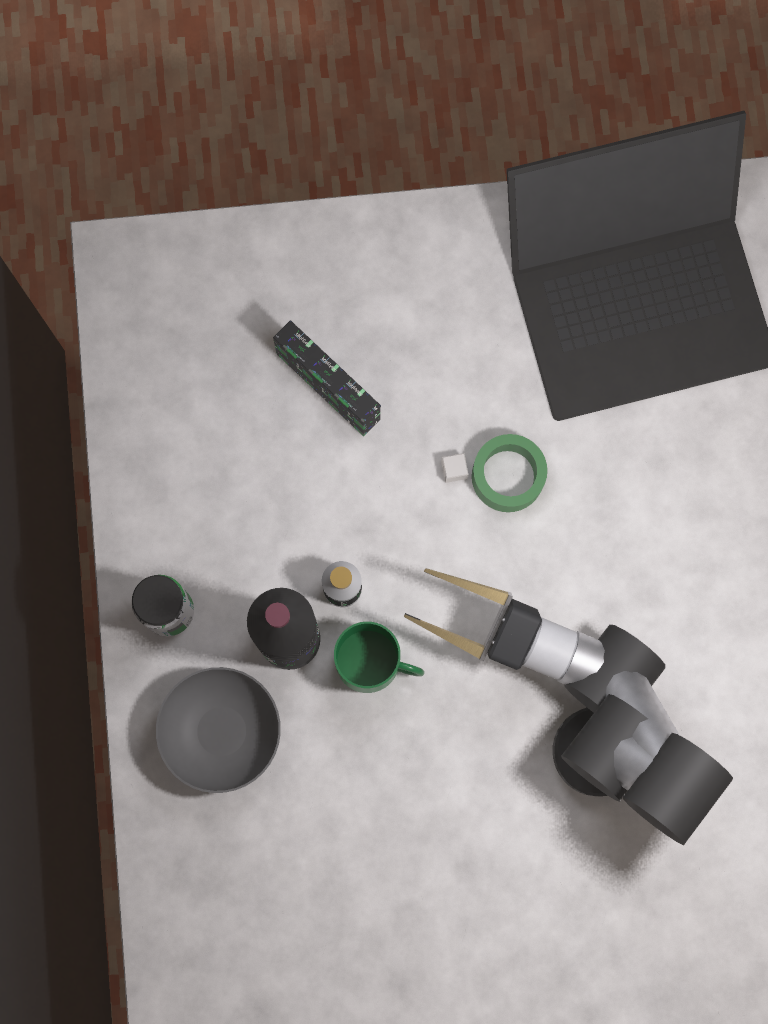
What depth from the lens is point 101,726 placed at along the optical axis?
3026mm

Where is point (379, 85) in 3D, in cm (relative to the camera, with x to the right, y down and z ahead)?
(-0.9, -84.2, 324.7)

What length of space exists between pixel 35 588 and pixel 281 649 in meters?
0.671

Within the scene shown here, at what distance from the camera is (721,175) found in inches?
93.19

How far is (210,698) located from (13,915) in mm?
395

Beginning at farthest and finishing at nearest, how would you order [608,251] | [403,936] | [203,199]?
[203,199] > [608,251] > [403,936]

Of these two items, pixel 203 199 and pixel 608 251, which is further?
pixel 203 199

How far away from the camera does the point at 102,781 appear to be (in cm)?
300.8

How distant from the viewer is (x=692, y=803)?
6.643ft

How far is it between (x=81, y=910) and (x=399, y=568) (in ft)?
2.857

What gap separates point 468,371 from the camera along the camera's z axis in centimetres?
242.2

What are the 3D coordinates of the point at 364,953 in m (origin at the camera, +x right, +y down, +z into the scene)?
(-0.027, 0.611, 2.277)

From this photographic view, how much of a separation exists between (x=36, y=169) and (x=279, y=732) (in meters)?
1.454

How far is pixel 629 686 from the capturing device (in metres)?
2.164

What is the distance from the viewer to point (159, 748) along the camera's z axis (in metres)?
2.267

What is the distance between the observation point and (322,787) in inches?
91.18

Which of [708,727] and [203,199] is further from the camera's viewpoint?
[203,199]
